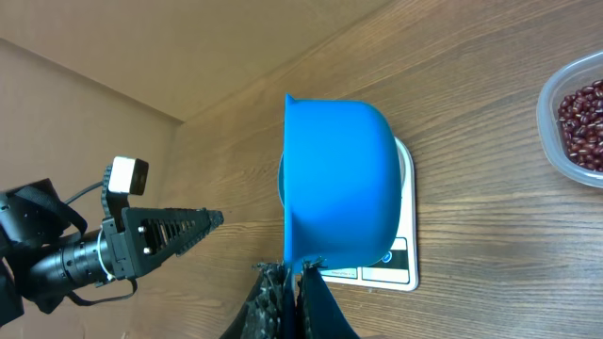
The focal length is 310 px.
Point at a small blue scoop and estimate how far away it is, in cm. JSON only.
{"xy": [340, 173], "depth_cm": 9.9}
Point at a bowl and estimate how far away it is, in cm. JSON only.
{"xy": [577, 75], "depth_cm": 26.7}
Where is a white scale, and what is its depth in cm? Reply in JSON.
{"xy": [392, 274], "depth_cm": 37.7}
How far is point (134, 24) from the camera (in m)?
0.65
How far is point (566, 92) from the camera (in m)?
0.28
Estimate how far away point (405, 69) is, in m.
0.47
